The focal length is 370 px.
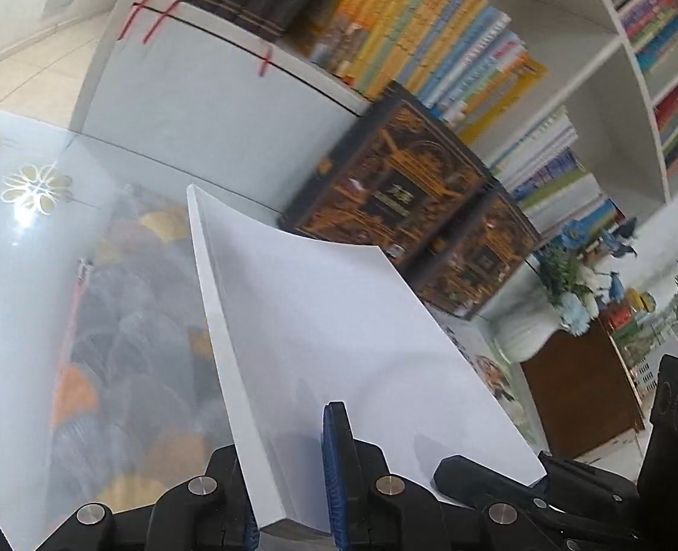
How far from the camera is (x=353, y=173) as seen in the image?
17.23 inches

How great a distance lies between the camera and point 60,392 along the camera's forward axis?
173 millimetres

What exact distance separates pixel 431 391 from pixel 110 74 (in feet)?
1.384

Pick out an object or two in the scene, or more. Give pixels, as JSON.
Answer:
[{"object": "large white-covered book", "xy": [329, 339]}]

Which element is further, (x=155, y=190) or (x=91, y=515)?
(x=155, y=190)

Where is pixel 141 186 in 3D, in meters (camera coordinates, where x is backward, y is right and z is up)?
(-0.351, -0.209, 0.102)

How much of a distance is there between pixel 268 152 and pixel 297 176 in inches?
2.05

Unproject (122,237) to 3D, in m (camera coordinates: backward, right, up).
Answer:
(-0.290, -0.193, 0.039)

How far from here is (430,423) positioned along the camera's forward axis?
166mm

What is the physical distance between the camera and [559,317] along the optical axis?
2.232 feet

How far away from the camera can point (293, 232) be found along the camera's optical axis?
477 mm

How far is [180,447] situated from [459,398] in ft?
0.585

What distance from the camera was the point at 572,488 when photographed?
143mm

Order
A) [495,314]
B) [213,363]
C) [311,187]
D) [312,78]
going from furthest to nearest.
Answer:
[495,314] > [311,187] > [312,78] > [213,363]

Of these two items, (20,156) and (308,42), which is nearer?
(20,156)

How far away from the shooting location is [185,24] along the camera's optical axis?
28.8cm

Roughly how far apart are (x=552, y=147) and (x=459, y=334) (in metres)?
0.377

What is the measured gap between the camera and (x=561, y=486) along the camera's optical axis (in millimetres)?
148
